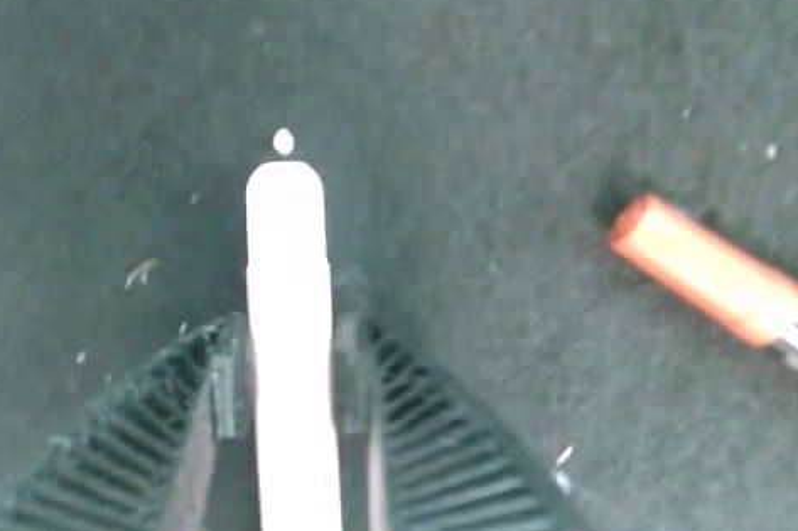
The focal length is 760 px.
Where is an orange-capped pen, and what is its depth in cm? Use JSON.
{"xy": [746, 294], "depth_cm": 11.2}
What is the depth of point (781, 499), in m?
0.12
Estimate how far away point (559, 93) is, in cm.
11.8
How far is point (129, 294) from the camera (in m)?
0.13
